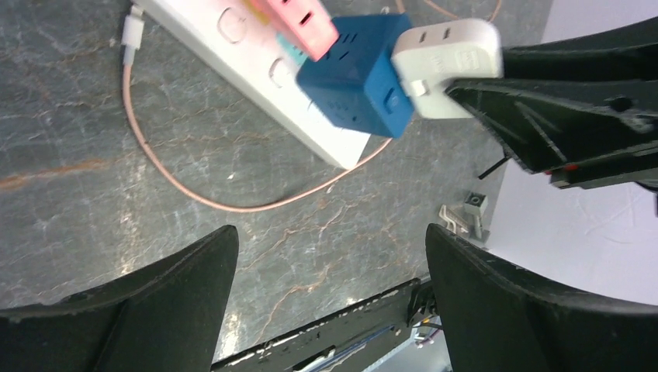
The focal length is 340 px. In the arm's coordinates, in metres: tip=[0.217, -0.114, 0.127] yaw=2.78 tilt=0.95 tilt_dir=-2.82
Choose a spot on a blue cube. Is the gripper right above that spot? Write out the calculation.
Blue cube: pixel (348, 81)
Going straight down, the gripper lands at: (200, 175)
Gap right in the image ≈ 0.060 m
Gap up in the image ≈ 0.060 m
Image right, in the arm's axes = (cos(yaw), sin(yaw)) = (cos(2.78), sin(2.78)) = (-0.935, 0.354)
Image up, in the arm's axes = (-sin(yaw), cos(yaw)) = (-0.354, -0.935)
Move = gap right · image right + gap up · image up = 0.060 · (-0.935, 0.354) + 0.060 · (-0.354, -0.935) = (-0.077, -0.035) m
Target = tip + move = (0.217, -0.114) + (-0.077, -0.035) = (0.140, -0.149) m
Distance to move = √((-0.077)² + (-0.035)²) = 0.085 m
Lined up (within 0.02 m)? 0.085 ≥ 0.02, so no
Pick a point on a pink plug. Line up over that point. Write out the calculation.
Pink plug: pixel (303, 22)
Going straight down, the gripper lands at: (200, 175)
Gap right in the image ≈ 0.026 m
Gap up in the image ≈ 0.089 m
Image right, in the arm's axes = (cos(yaw), sin(yaw)) = (cos(2.78), sin(2.78)) = (-0.935, 0.354)
Image up, in the arm's axes = (-sin(yaw), cos(yaw)) = (-0.354, -0.935)
Move = gap right · image right + gap up · image up = 0.026 · (-0.935, 0.354) + 0.089 · (-0.354, -0.935) = (-0.056, -0.074) m
Target = tip + move = (0.217, -0.114) + (-0.056, -0.074) = (0.161, -0.188) m
Distance to move = √((-0.056)² + (-0.074)²) = 0.093 m
Lined up already (within 0.02 m)? 0.093 ≥ 0.02, so no
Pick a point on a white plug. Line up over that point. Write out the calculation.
White plug: pixel (448, 50)
Going straight down, the gripper lands at: (200, 175)
Gap right in the image ≈ 0.081 m
Gap up in the image ≈ 0.076 m
Image right, in the arm's axes = (cos(yaw), sin(yaw)) = (cos(2.78), sin(2.78)) = (-0.935, 0.354)
Image up, in the arm's axes = (-sin(yaw), cos(yaw)) = (-0.354, -0.935)
Move = gap right · image right + gap up · image up = 0.081 · (-0.935, 0.354) + 0.076 · (-0.354, -0.935) = (-0.103, -0.042) m
Target = tip + move = (0.217, -0.114) + (-0.103, -0.042) = (0.114, -0.156) m
Distance to move = √((-0.103)² + (-0.042)²) = 0.111 m
Lined up already (within 0.02 m)? 0.111 ≥ 0.02, so no
